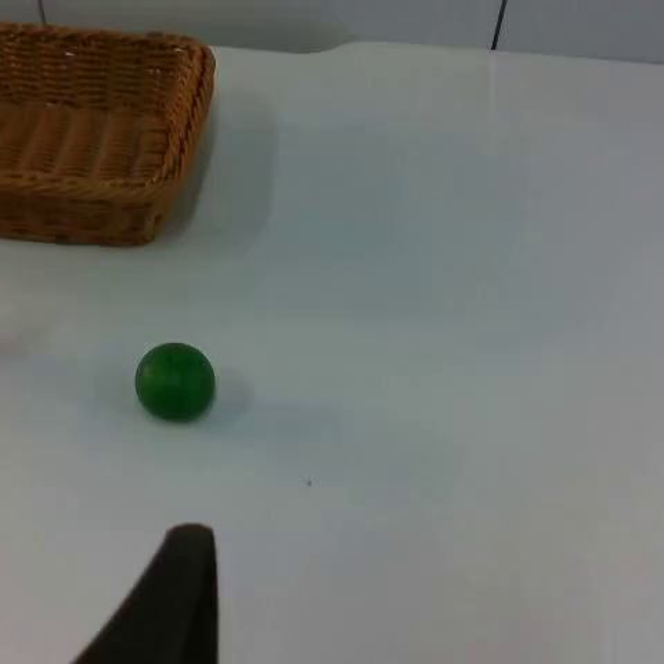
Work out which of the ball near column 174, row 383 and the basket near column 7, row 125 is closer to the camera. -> The ball is nearer.
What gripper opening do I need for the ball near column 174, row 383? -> About 4cm, judging by the image.
